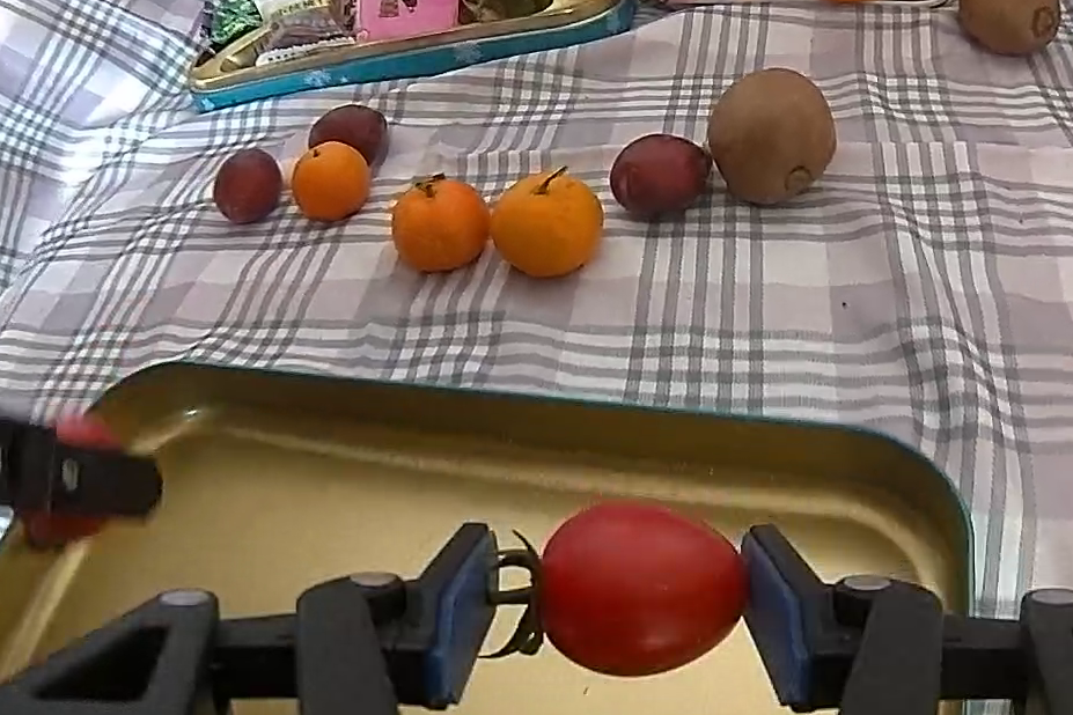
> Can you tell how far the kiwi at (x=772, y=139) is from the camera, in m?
0.343 meters
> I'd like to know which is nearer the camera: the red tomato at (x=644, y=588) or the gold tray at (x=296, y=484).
the red tomato
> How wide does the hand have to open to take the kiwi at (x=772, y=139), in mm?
53 millimeters
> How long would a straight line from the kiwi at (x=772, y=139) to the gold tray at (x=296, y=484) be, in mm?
227 millimeters
